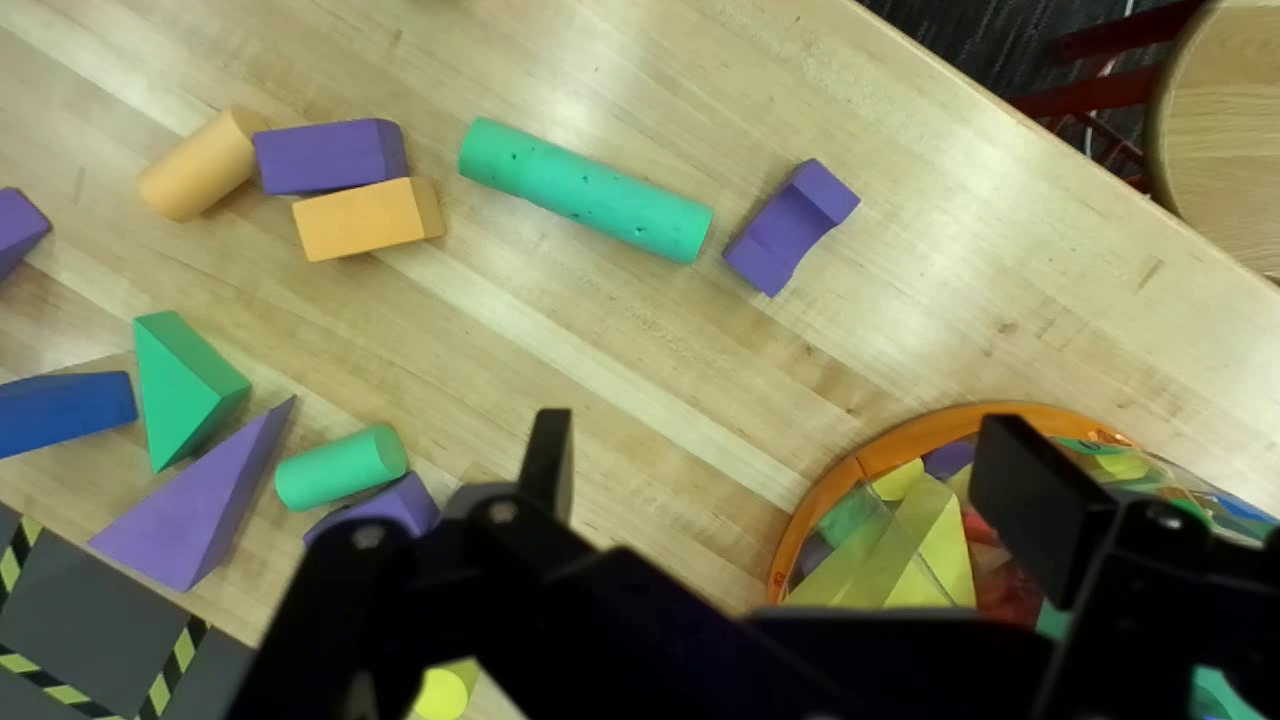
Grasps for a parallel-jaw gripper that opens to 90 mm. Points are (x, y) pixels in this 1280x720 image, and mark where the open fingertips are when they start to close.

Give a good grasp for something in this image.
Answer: [[342, 405], [345, 518]]

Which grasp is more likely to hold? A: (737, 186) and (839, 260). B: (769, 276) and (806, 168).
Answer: A

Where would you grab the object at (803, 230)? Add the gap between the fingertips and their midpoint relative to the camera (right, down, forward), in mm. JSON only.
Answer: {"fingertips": [[749, 196], [818, 258]], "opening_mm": 59, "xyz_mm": [91, -85, 461]}

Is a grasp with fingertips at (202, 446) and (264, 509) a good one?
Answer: Yes

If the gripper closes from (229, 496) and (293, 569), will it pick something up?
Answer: No

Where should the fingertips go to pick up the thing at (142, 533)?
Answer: [[187, 460], [252, 533]]

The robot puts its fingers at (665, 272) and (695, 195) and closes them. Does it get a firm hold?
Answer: No

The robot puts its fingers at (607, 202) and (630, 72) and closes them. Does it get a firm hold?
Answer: No

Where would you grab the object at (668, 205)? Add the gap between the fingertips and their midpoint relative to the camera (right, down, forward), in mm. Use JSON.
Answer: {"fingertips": [[571, 236], [604, 147]], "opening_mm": 59, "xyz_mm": [-33, -107, 463]}

